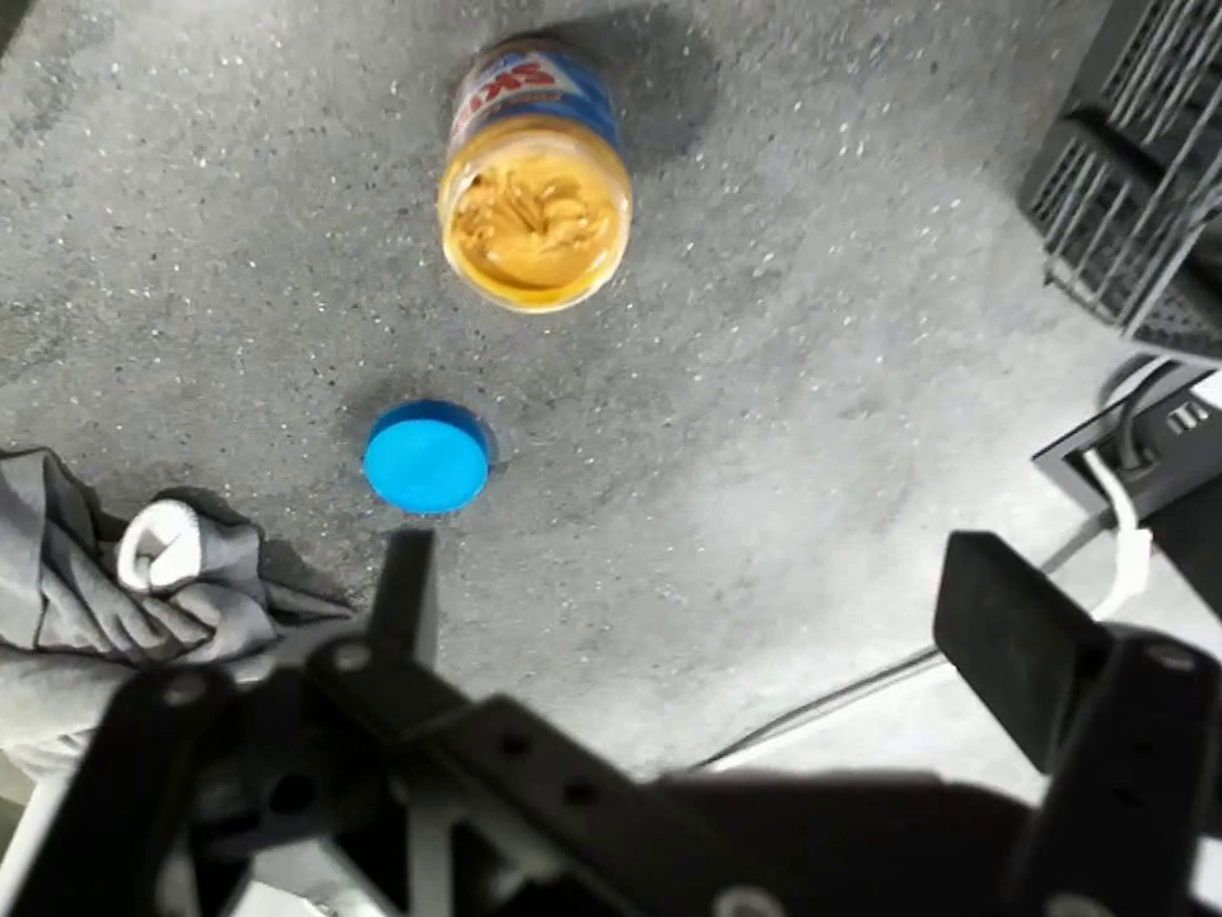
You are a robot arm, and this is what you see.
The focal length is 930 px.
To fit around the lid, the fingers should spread 76 mm.
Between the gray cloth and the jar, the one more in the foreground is the jar.
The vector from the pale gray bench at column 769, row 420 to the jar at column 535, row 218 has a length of 256 mm.
